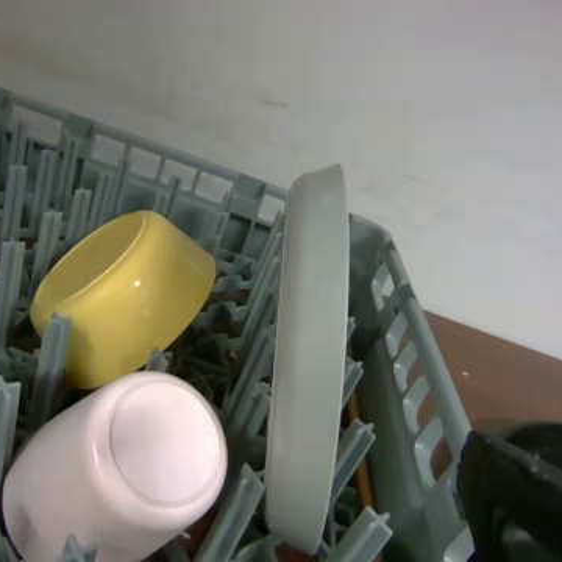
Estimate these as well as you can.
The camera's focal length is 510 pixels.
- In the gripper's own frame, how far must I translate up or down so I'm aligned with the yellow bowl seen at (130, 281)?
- Down: 4.5 cm
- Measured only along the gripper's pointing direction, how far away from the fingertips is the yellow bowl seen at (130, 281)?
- 16.8 cm
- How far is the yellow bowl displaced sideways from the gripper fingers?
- Left: 4.5 cm
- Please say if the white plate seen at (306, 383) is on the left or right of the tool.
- Right
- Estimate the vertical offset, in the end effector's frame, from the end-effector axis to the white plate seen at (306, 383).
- Down: 3.4 cm
